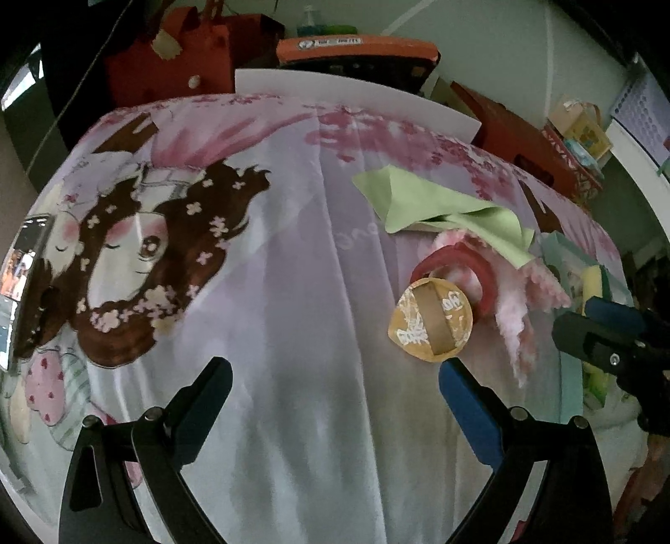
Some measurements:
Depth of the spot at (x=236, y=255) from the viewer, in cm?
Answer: 16.2 cm
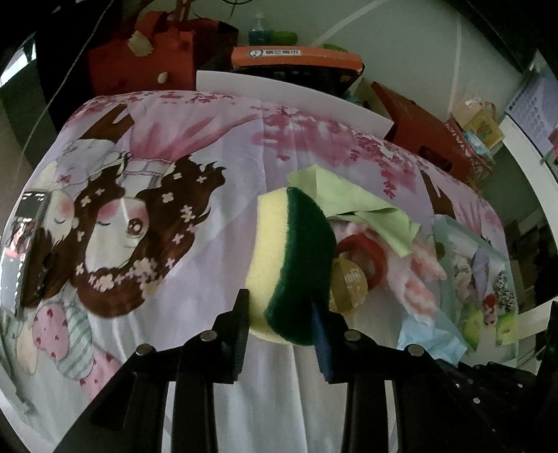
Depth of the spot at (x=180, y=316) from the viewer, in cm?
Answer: 15.2 cm
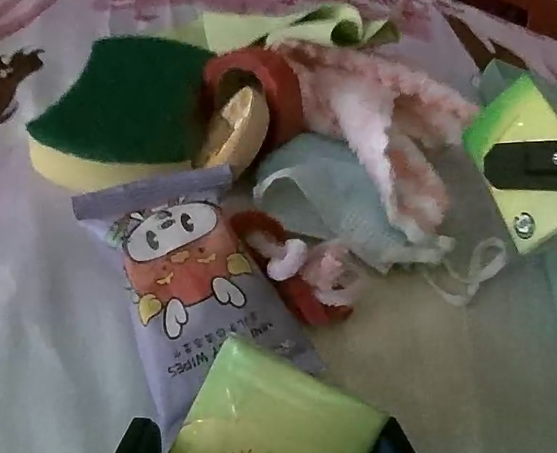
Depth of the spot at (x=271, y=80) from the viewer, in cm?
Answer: 18.7 cm
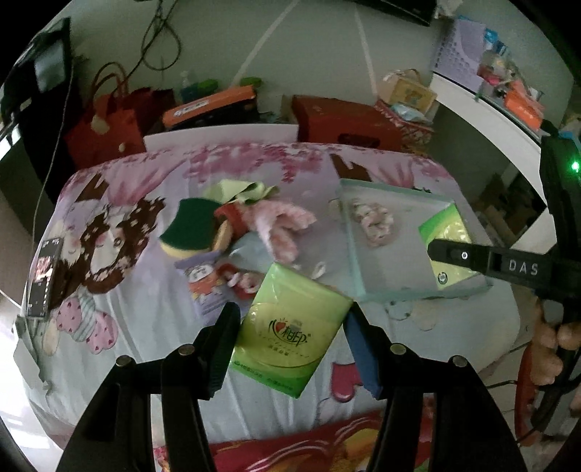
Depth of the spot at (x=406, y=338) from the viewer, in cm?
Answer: 25.7 cm
